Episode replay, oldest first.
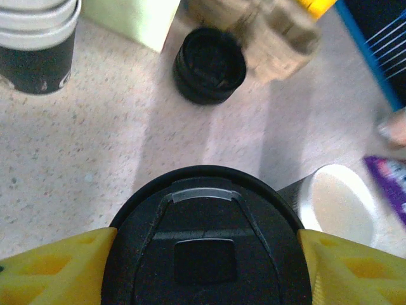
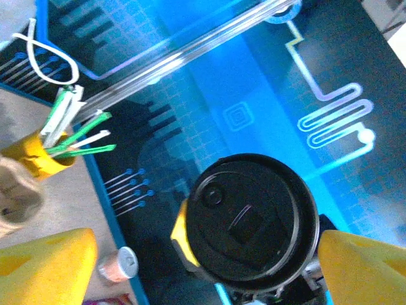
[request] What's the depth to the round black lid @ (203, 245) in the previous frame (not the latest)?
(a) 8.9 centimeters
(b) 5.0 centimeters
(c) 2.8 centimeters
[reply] a
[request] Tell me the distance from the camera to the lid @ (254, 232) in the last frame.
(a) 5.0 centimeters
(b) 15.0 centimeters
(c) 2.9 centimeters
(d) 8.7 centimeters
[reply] b
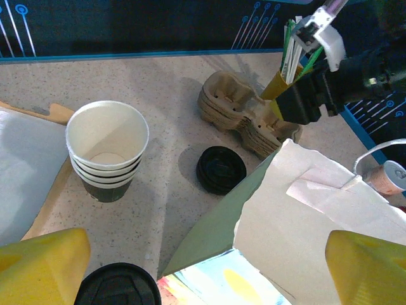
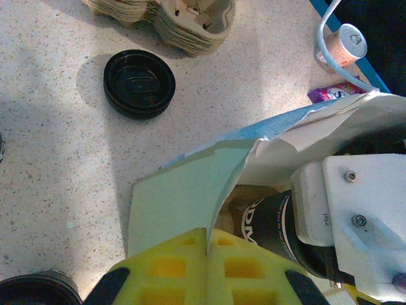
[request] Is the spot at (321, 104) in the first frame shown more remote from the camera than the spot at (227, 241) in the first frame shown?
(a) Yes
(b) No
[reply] a
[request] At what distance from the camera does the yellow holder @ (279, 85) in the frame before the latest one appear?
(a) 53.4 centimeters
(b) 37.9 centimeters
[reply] a
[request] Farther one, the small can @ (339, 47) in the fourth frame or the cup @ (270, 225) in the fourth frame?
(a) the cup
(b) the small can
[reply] b
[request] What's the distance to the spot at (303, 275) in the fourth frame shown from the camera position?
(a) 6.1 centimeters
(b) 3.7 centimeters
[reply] a
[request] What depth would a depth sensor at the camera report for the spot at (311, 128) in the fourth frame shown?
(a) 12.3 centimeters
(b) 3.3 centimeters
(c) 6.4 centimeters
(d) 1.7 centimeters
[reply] a
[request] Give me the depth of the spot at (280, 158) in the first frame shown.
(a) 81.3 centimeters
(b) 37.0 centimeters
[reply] b
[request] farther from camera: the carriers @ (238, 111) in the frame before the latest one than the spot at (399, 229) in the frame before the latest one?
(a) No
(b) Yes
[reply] b
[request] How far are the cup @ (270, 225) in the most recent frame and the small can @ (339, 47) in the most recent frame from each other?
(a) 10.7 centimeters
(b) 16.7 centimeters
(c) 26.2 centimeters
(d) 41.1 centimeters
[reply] d
